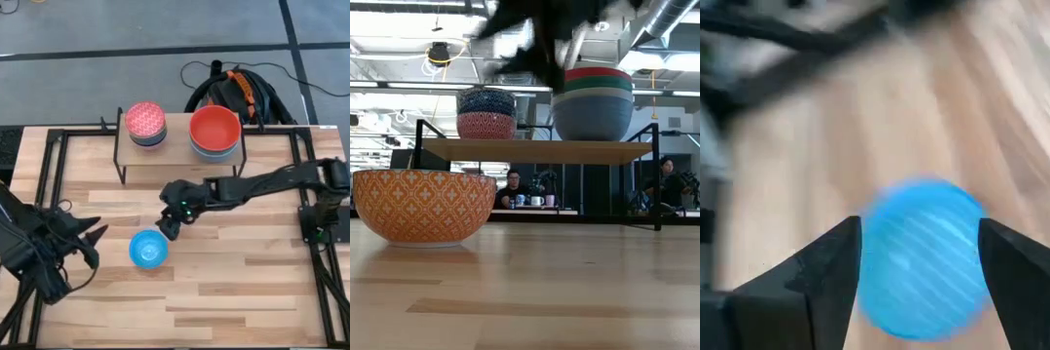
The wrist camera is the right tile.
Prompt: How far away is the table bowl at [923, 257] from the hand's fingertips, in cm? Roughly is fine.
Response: The Euclidean distance from the gripper fingertips to the table bowl at [923, 257] is 19 centimeters.

